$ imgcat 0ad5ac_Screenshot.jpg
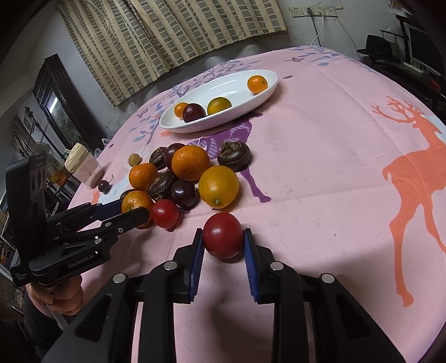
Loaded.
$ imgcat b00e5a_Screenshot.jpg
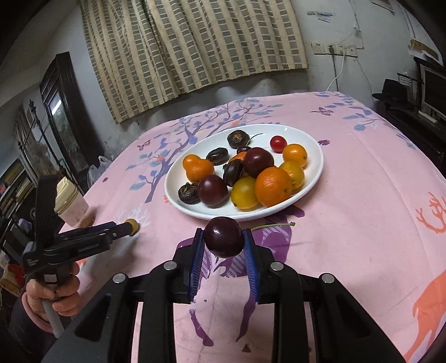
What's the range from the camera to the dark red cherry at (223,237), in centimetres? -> 11
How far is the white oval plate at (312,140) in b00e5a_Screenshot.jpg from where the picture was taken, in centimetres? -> 25
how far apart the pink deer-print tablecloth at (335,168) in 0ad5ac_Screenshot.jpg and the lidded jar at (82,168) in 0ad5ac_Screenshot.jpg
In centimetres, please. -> 51
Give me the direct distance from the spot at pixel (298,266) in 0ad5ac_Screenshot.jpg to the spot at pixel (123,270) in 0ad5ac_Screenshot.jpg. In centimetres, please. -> 18
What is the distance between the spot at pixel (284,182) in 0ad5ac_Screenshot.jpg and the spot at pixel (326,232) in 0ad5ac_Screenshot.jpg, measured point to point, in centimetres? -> 6
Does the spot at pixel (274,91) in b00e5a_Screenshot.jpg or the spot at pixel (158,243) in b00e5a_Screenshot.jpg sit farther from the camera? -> spot at pixel (274,91) in b00e5a_Screenshot.jpg
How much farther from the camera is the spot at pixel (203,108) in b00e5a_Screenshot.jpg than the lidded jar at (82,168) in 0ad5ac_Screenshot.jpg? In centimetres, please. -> 73
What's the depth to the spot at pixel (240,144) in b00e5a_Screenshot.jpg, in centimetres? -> 33
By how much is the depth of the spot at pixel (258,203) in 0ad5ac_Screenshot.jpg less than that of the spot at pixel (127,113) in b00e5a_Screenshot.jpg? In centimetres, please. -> 87
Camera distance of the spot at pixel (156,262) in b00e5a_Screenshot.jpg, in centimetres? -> 20
